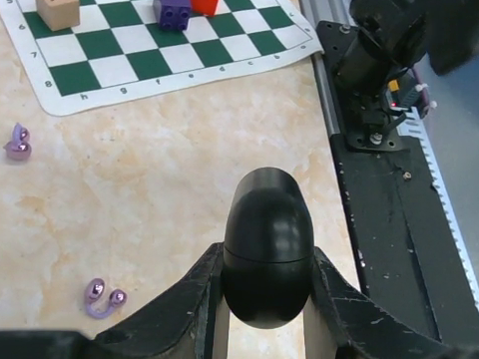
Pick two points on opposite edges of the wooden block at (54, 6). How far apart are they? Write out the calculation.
Physical size ~ 4.2 cm
Edge pixels: (37, 10), (79, 1)
Apparent size = sqrt((79 - 37)**2 + (10 - 1)**2) = 43 px
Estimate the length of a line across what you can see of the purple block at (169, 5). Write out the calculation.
Physical size ~ 3.8 cm
Edge pixels: (154, 5), (190, 5)
Apparent size = 190 - 154 = 36 px
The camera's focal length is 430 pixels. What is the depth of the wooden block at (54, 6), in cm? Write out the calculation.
Depth = focal length * physical size / apparent size = 430 * 4.2 / 43 = 42.0 cm
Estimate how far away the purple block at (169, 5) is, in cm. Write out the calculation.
Depth = focal length * physical size / apparent size = 430 * 3.8 / 36 = 45.4 cm
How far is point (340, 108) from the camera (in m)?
0.483
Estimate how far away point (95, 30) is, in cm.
43.8
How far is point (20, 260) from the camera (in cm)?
31.5
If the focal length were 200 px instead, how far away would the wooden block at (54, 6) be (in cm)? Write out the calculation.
Depth = focal length * physical size / apparent size = 200 * 4.2 / 43 = 19.5 cm
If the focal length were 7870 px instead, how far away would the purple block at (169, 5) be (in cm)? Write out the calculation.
Depth = focal length * physical size / apparent size = 7870 * 3.8 / 36 = 830.7 cm
